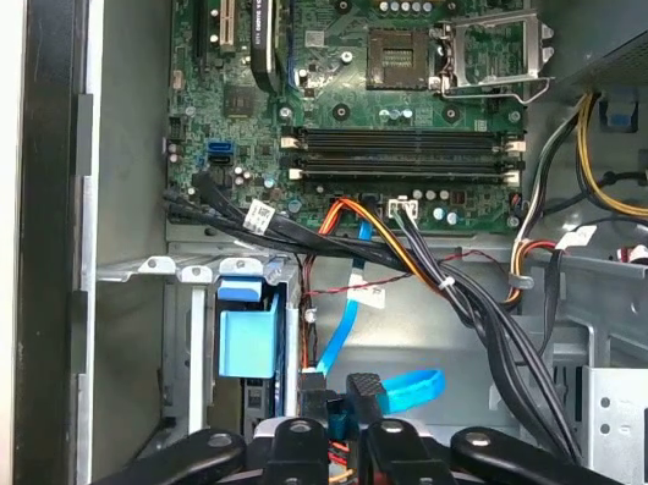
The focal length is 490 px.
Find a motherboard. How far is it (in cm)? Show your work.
Location: (314, 56)
Endpoints: (173, 63), (517, 73)
Size in the image = √((517 - 173)² + (73 - 63)²) = 344 px
True size ≈ 23.7 cm
Distance from the camera = focal length · true size / size in the image = 490 · 23.7 / 344 = 33.8 cm
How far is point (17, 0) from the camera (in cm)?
36.5
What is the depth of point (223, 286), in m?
0.190
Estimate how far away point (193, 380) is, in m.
0.197
